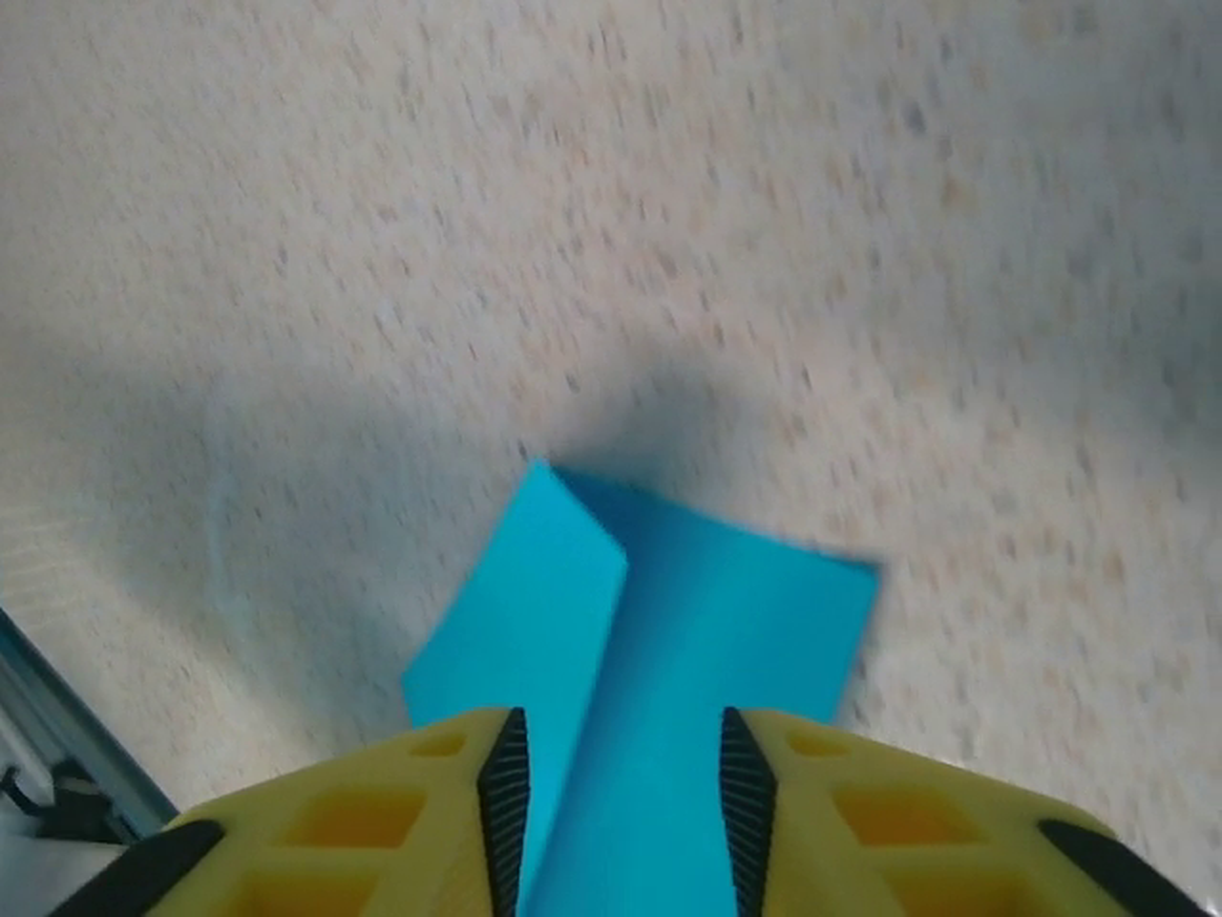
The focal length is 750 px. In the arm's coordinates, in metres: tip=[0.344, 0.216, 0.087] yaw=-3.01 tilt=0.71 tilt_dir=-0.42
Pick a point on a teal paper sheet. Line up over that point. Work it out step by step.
Teal paper sheet: pixel (621, 660)
Spot straight below the gripper: (850, 593)
Gap right in the picture: about -0.060 m
Gap up in the picture: about -0.028 m
Picture right, in the arm's axes = (cos(yaw), sin(yaw)) = (cos(-3.01), sin(-3.01)) = (-0.991, -0.131)
Picture up, in the arm's axes = (-sin(yaw), cos(yaw)) = (0.131, -0.991)
Move = gap right * picture right + gap up * picture up = -0.060 * (-0.991, -0.131) + (-0.028) * (0.131, -0.991) = (0.056, 0.036) m
New position = tip + move = (0.344, 0.216) + (0.056, 0.036) = (0.400, 0.252) m
Length of the move = sqrt(0.056^2 + 0.036^2) = 0.067 m
Lined up to begin with (within 0.02 m)? 0.067 >= 0.02, so no
